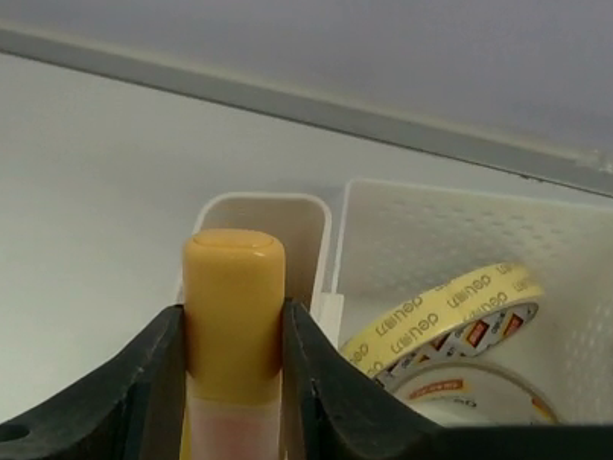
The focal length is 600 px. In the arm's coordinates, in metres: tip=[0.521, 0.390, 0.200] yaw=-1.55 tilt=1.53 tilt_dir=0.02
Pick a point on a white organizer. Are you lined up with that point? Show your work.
White organizer: at (612, 355)
Where the gripper would land if it went straight down: (234, 319)
Gap right in the image ~ 0.143 m
Gap up in the image ~ 0.033 m, ignoring height (the point only appears below the landing spot because of the viewpoint)
Image right, in the arm's axes = (cos(yaw), sin(yaw)) = (cos(-1.55), sin(-1.55)) = (0.021, -1.000)
Image up, in the arm's axes = (-sin(yaw), cos(yaw)) = (1.000, 0.021)
Move = gap right * image right + gap up * image up = 0.143 * (0.021, -1.000) + 0.033 * (1.000, 0.021) = (0.036, -0.142) m
New position = tip + move = (0.521, 0.390) + (0.036, -0.142) = (0.557, 0.248) m
Length of the move = sqrt(0.036**2 + (-0.142)**2) = 0.146 m
Lined up (within 0.02 m)? 0.146 >= 0.02, so no
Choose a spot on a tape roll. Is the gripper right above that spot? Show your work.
Tape roll: at (467, 314)
Where the gripper would land if it went straight down: (234, 319)
Gap right in the image ~ 0.085 m
Gap up in the image ~ 0.045 m
Image right, in the arm's axes = (cos(yaw), sin(yaw)) = (cos(-1.55), sin(-1.55)) = (0.021, -1.000)
Image up, in the arm's axes = (-sin(yaw), cos(yaw)) = (1.000, 0.021)
Move = gap right * image right + gap up * image up = 0.085 * (0.021, -1.000) + 0.045 * (1.000, 0.021) = (0.047, -0.084) m
New position = tip + move = (0.521, 0.390) + (0.047, -0.084) = (0.568, 0.306) m
Length of the move = sqrt(0.047**2 + (-0.084)**2) = 0.096 m
Lined up (within 0.02 m)? 0.096 >= 0.02, so no
